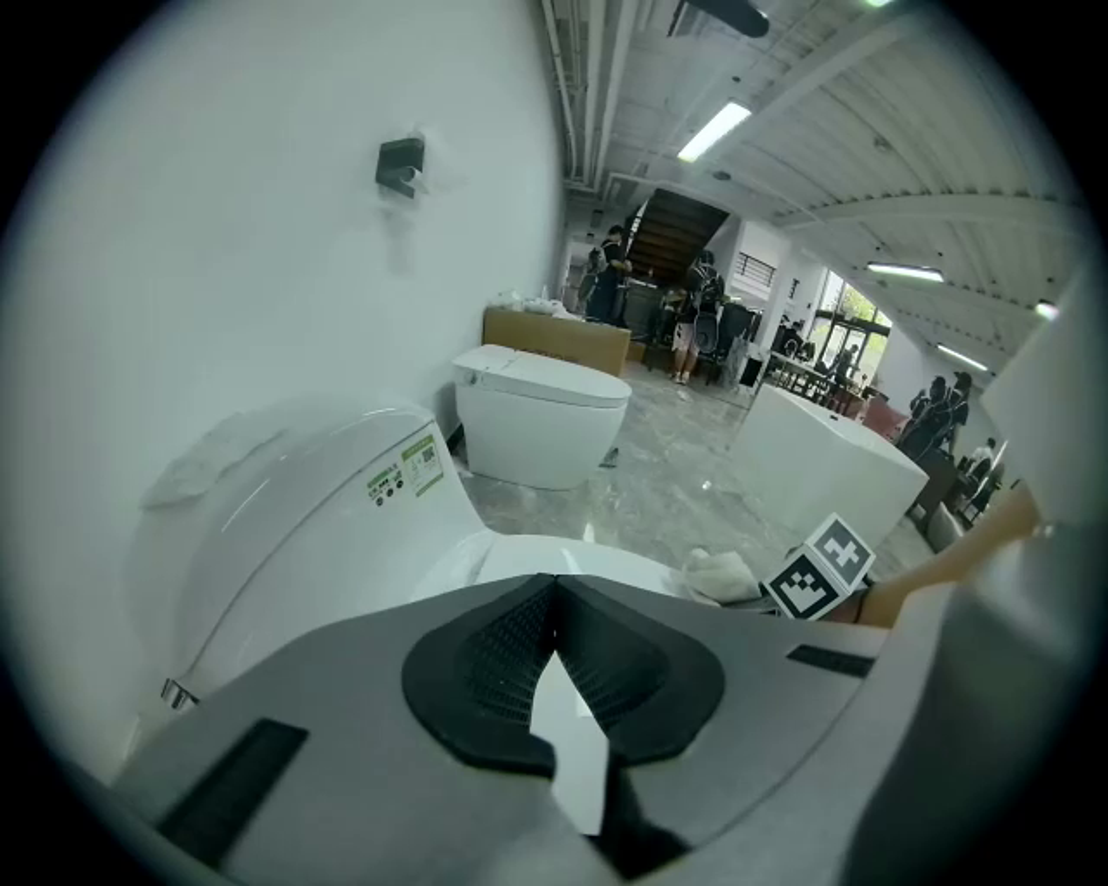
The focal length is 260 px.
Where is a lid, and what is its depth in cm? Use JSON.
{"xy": [497, 367], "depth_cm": 94.7}
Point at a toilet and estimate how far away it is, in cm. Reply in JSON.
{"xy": [541, 419], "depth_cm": 95.7}
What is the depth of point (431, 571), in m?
0.353
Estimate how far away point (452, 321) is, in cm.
101.6
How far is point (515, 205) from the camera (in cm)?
134.2
